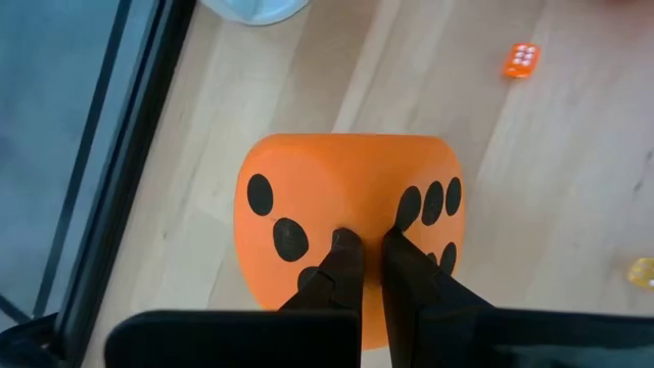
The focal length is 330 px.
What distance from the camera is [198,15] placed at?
269 mm

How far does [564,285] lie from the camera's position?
0.188 meters

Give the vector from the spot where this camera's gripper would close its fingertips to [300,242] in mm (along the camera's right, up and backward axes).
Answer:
(-21, -1, -10)

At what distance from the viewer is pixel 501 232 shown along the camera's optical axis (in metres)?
0.199

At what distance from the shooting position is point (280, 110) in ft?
0.805

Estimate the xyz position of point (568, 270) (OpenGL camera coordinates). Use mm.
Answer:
(137, -48, -187)

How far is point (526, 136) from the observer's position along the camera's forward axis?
0.197m

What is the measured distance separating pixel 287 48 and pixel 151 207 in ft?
0.564

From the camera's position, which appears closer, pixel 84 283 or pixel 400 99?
pixel 400 99

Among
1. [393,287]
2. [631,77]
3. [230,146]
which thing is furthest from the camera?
[230,146]

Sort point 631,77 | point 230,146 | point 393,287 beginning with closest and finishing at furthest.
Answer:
1. point 393,287
2. point 631,77
3. point 230,146

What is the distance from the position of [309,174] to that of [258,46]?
7.14 inches

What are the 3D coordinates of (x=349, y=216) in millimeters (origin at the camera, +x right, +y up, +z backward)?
(6, -9, -102)

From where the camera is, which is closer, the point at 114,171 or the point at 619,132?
the point at 619,132

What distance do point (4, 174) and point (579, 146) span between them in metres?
2.007

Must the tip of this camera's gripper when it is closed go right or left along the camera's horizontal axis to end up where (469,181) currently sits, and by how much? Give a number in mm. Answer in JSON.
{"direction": "right", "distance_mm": 77}

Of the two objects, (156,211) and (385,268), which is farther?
(156,211)

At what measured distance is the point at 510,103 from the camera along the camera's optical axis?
200 mm

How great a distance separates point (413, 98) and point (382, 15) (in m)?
0.063

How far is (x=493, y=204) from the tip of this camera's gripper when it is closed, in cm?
12.8

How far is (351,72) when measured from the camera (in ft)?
0.756

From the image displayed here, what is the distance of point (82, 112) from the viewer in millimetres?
1298

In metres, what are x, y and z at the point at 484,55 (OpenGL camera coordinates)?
(0.097, 0.082, -0.205)

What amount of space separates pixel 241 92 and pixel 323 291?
223 mm

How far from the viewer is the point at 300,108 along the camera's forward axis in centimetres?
24.1

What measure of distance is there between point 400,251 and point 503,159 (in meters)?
0.147

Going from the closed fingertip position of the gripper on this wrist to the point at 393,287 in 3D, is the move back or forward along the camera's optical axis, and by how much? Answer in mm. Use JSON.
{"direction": "back", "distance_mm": 35}
